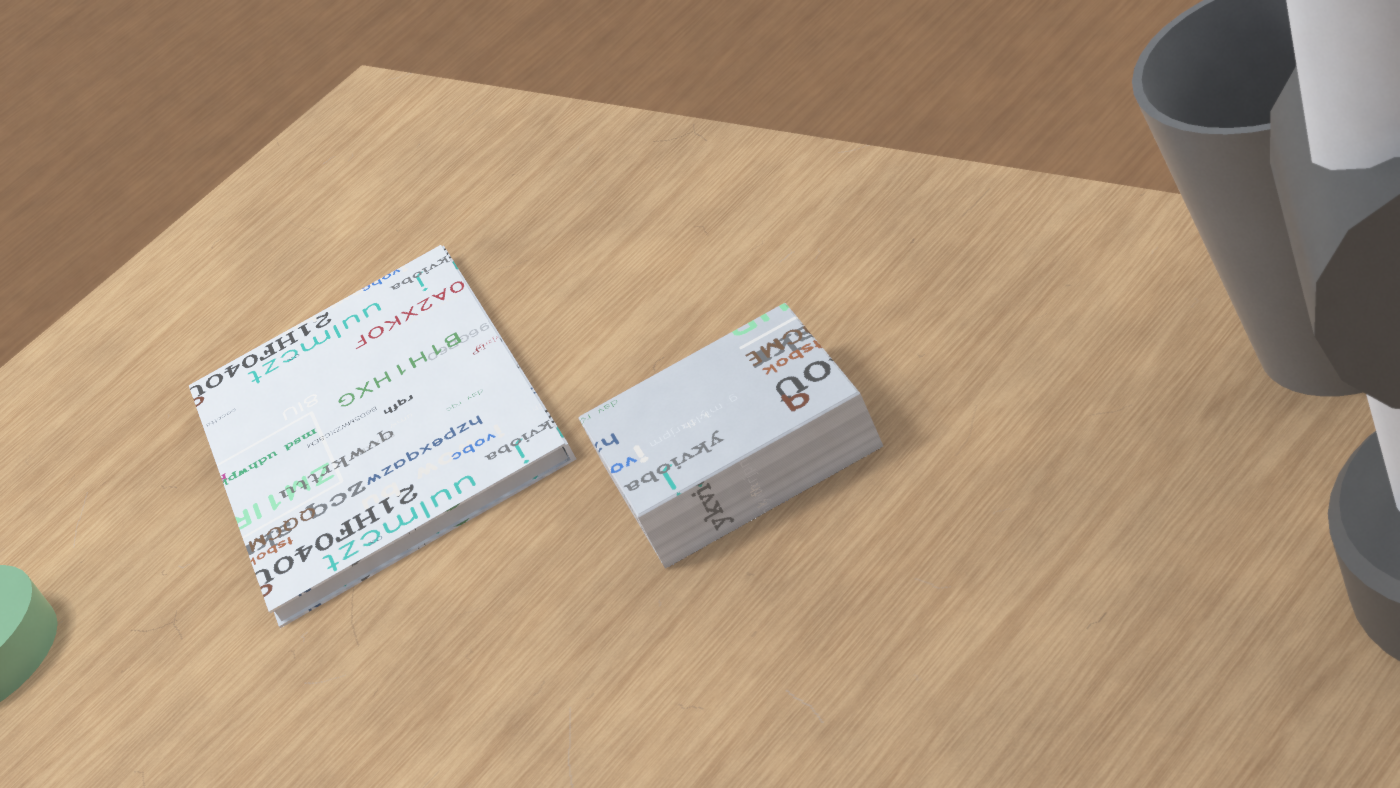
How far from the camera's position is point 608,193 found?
1000 millimetres

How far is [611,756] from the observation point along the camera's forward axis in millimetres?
725

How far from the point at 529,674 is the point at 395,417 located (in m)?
0.17

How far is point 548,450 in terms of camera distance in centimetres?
85.1

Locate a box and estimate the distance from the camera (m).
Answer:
(730, 433), 0.787 m

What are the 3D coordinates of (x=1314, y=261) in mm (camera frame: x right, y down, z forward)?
(146, -32, 543)

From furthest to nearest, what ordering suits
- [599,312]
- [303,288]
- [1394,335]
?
[303,288] > [599,312] > [1394,335]

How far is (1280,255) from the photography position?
68.6 cm

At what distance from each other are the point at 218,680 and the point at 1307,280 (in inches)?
17.67

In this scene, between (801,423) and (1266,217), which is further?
(801,423)

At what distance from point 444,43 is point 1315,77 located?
278.9 centimetres

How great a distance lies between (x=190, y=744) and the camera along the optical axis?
2.662 feet

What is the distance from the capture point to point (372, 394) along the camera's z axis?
3.045 feet

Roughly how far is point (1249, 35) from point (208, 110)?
2.82 metres

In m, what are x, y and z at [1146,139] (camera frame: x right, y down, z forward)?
(0.470, -0.268, 2.401)

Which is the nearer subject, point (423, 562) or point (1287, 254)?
point (1287, 254)

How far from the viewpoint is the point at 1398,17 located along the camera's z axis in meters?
0.51

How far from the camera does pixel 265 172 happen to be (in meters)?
1.15
